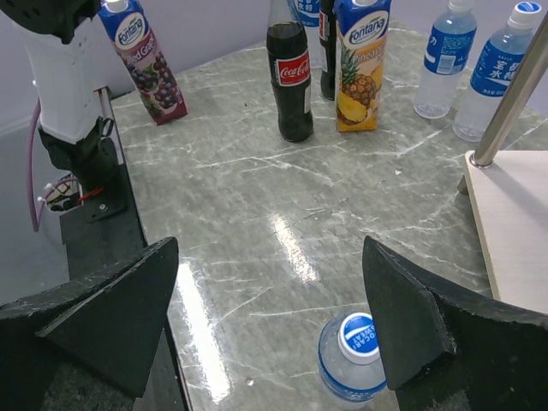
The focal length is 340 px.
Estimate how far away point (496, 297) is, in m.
0.37
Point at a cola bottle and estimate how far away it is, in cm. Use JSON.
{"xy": [328, 23], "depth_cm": 55.0}
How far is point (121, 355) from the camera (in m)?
0.10
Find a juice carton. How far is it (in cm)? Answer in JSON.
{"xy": [362, 19], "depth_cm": 45.1}
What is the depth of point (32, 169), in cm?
66.4
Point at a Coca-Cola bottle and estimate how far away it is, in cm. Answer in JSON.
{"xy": [286, 38], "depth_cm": 46.6}
